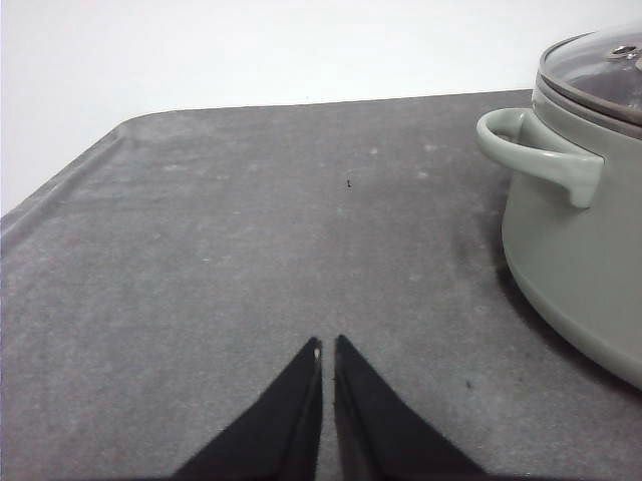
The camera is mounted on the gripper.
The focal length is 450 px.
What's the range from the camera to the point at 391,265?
It's 35.3 cm away.
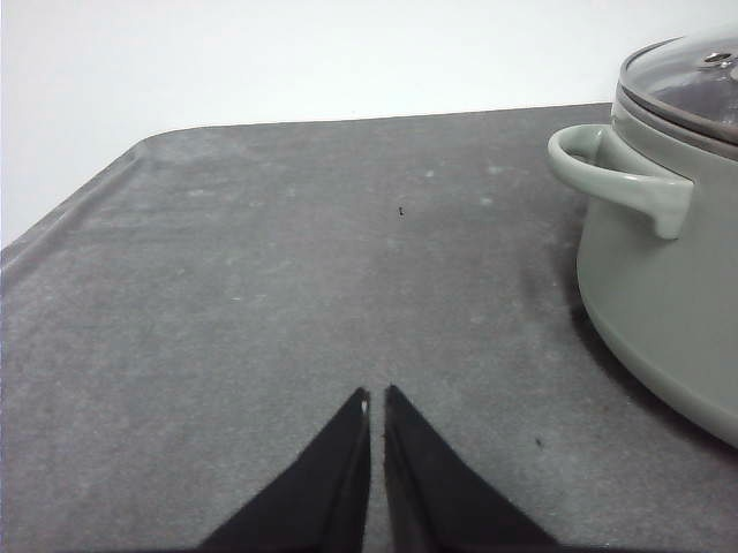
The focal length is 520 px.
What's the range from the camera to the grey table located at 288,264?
It's 41.2 cm away.
